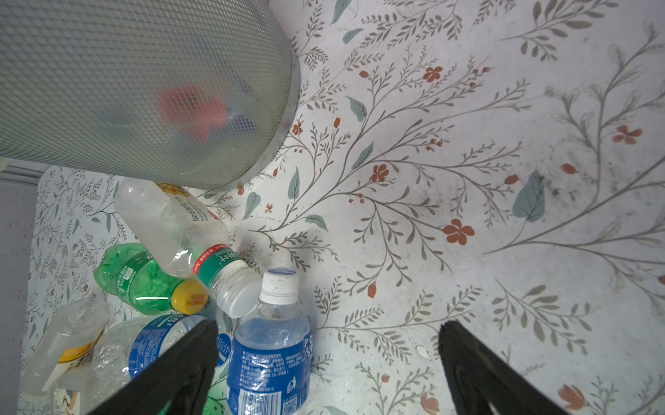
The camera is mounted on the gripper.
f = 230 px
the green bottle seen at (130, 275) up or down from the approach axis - down
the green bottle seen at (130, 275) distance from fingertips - 10.3 in
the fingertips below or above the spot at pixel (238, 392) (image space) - above
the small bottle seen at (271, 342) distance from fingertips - 3.8 in
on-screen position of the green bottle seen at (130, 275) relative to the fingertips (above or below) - above
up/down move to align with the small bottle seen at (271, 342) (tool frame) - 2.9 in down
